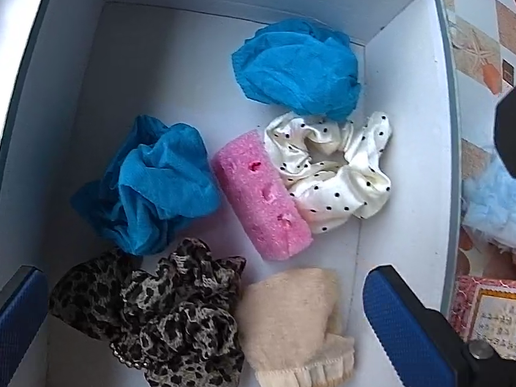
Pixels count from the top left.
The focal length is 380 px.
(1) I'm about to grab the pink sponge. How wide is it? Measure in cm.
Solution: 3.1 cm
(2) Let me know the depth of the leopard scrunchie. Measure in cm.
Solution: 17.6 cm
(3) Straight-line distance, the leopard scrunchie located at (163, 312) to the beige sock located at (298, 326)? Measure in cm.
Solution: 7.2 cm
(4) So how far away from us is the box in this picture? Measure in cm.
Solution: 16.0 cm
